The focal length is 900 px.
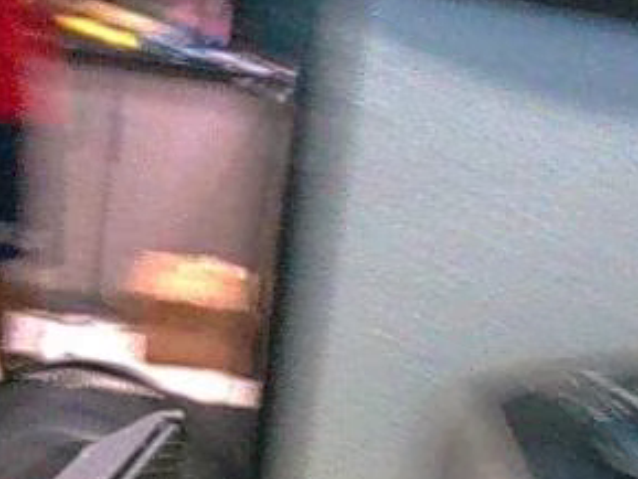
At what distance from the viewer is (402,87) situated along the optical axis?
545mm

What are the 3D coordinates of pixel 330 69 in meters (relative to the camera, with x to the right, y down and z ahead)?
(0.007, -0.100, 0.549)

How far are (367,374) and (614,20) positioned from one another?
0.880ft

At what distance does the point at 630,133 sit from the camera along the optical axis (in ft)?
1.839

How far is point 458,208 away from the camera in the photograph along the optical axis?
566 millimetres

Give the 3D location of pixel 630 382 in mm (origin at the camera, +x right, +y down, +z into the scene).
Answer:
(158, 73, 445)

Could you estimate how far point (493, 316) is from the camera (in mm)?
587

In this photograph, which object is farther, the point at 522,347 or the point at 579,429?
the point at 522,347

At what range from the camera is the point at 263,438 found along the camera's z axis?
2.119 ft

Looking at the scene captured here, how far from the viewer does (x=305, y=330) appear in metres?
0.589

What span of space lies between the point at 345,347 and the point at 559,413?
0.196 meters

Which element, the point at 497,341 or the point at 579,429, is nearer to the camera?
the point at 579,429

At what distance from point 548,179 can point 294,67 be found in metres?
0.177

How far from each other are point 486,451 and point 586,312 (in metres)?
0.231

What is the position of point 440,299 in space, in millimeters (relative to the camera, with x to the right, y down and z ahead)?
(79, 39, 581)

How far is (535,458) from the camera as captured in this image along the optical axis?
0.378 m

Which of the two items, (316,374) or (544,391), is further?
(316,374)

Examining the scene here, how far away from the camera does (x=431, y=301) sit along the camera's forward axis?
22.88 inches

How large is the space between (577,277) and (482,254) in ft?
0.219

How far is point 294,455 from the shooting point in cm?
61.4

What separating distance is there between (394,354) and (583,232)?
0.146 metres
